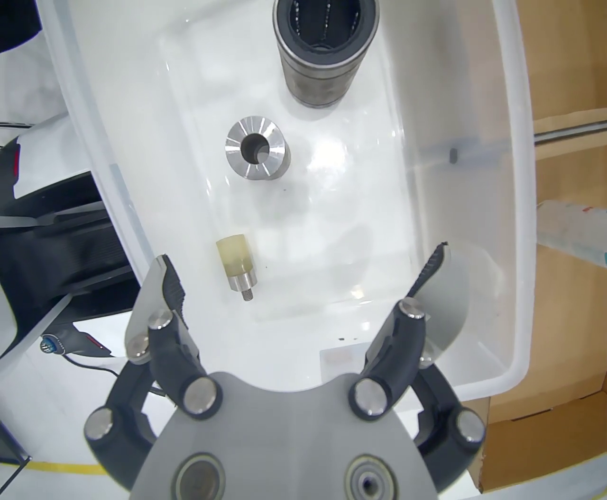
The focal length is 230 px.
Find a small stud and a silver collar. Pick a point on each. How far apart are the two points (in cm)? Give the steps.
Small stud: pixel (236, 266), depth ~ 20.3 cm
Silver collar: pixel (257, 148), depth ~ 15.1 cm
Difference across the image ~ 8.8 cm
Depth difference = 20.3 - 15.1 = 5.2 cm
Straight-line distance = sqrt(difference across the image**2 + depth difference**2) = sqrt(8.8**2 + 5.2**2) = 10.2 cm
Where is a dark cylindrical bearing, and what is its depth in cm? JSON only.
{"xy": [324, 51], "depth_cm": 10.9}
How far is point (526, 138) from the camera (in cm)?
8.6
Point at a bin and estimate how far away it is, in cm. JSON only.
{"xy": [515, 188], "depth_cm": 9.4}
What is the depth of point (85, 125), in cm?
10.3
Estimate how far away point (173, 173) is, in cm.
19.8
